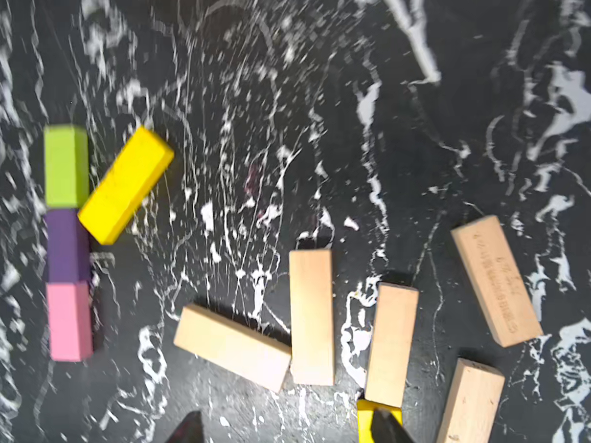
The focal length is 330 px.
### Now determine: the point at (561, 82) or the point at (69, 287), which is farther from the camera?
The point at (69, 287).

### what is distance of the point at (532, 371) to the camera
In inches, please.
8.5 inches.

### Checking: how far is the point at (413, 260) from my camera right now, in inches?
9.1 inches.

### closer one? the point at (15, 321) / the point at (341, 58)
The point at (341, 58).

